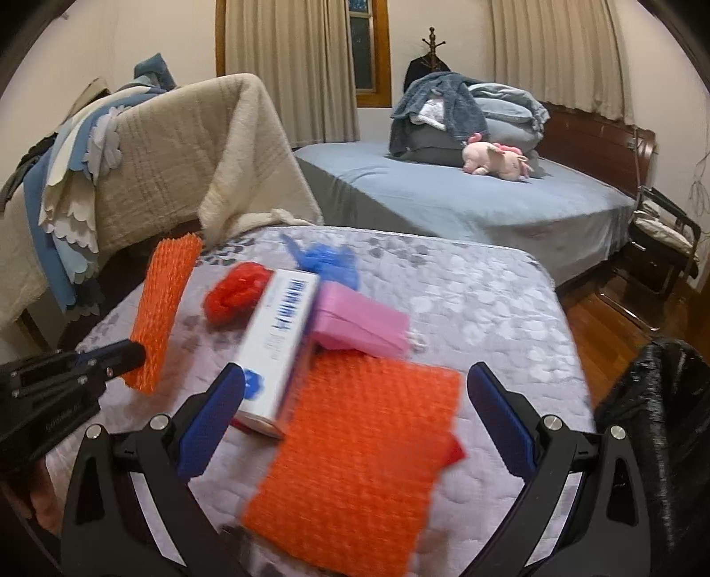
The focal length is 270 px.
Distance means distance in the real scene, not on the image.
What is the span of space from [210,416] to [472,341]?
216 millimetres

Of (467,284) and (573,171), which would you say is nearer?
(467,284)

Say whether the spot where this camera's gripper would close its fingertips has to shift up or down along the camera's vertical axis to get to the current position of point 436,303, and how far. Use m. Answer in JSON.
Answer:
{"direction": "up", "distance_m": 0.024}

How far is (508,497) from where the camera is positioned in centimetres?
11.2

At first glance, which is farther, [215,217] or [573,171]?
[573,171]

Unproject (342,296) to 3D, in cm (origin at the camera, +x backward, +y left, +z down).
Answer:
(-18.7, 1.0, 0.4)

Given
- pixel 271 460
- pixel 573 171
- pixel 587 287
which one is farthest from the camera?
pixel 573 171

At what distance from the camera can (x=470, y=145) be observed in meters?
0.991

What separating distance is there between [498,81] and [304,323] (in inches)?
119.67

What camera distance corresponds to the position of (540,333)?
0.219 meters

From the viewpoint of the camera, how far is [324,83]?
73.00 inches

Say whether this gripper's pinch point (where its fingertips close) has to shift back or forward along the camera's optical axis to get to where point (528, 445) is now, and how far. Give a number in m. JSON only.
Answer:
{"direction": "back", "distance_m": 0.070}

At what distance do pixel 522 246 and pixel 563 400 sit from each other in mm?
629

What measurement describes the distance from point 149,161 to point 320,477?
54.3 cm

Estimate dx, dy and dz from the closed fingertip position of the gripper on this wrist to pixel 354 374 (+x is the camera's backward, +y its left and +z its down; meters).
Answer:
(-0.047, 0.003, 0.019)

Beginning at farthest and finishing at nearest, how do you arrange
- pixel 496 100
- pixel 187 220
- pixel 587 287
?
pixel 587 287
pixel 496 100
pixel 187 220

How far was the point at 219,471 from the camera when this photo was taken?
0.451ft

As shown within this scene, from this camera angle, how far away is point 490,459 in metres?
0.138

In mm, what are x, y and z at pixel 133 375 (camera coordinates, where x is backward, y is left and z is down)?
(-138, 159, 59)

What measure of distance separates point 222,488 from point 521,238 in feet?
2.637

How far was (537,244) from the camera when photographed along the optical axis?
0.690 m

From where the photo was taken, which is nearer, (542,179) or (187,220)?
(187,220)

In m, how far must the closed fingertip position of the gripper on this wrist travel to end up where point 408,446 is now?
0.058

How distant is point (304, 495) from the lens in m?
0.114

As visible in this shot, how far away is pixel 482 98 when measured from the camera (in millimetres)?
1001

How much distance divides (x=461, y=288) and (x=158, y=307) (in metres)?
0.294

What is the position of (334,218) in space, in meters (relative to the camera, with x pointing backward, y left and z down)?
(-1.172, 0.100, -0.324)
